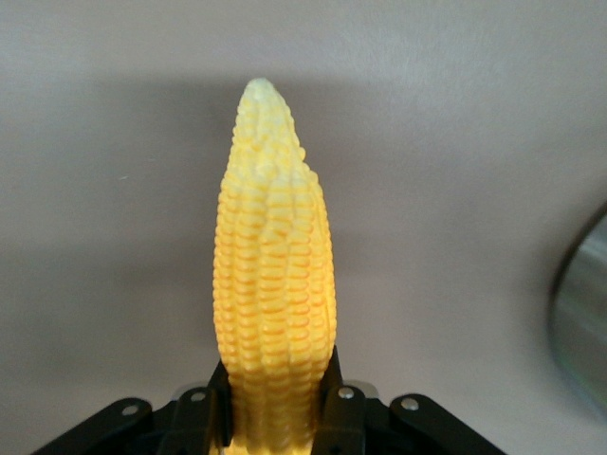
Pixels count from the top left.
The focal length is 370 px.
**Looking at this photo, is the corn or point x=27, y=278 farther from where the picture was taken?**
point x=27, y=278

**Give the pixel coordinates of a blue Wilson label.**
I can't find the blue Wilson label in this picture.

